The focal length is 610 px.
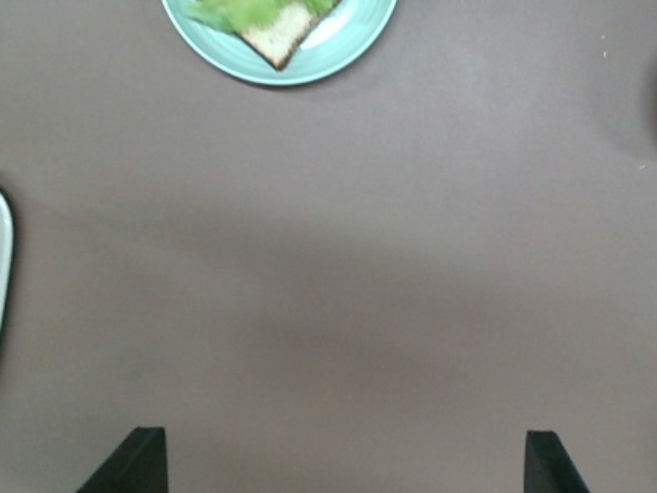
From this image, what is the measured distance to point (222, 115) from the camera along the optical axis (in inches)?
20.71

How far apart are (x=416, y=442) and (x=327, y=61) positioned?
1.138ft

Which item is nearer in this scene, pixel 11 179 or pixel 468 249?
pixel 468 249

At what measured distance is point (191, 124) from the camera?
531 mm

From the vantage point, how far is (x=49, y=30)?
529 mm

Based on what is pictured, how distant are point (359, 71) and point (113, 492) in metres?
0.43

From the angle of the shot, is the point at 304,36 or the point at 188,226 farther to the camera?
the point at 188,226

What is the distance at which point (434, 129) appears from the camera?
20.02 inches

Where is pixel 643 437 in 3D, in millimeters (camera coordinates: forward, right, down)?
(535, 288, 175)

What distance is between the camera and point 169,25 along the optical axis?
1.700 ft

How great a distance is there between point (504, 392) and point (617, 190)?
0.672ft

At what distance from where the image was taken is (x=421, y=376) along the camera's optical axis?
546 millimetres

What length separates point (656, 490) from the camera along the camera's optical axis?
543 millimetres

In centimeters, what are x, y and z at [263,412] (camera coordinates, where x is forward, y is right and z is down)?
(56.8, -5.8, 15.0)

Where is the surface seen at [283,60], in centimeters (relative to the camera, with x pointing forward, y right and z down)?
(49.8, -3.6, -15.4)

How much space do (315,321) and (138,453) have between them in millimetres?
409

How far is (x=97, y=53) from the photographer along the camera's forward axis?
20.80 inches

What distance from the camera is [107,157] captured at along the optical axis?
543mm

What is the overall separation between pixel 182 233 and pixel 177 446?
0.20m

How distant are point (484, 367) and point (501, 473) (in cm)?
10.4

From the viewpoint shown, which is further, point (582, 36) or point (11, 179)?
point (11, 179)
